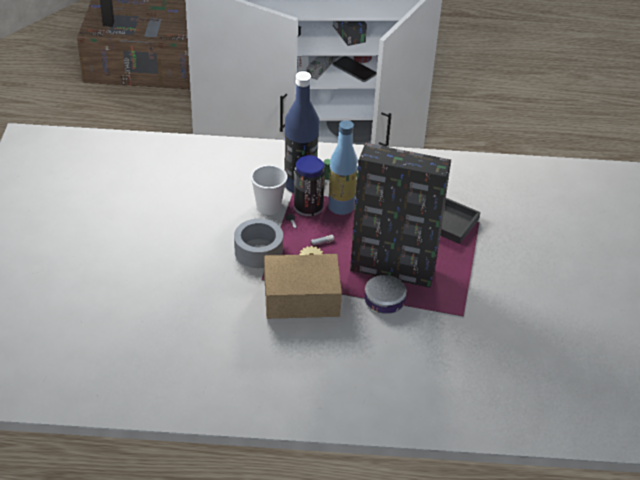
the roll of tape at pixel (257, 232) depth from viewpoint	2.44 m
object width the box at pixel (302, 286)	0.15 m
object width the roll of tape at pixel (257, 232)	0.10 m
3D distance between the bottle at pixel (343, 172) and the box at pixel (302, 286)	0.31 m
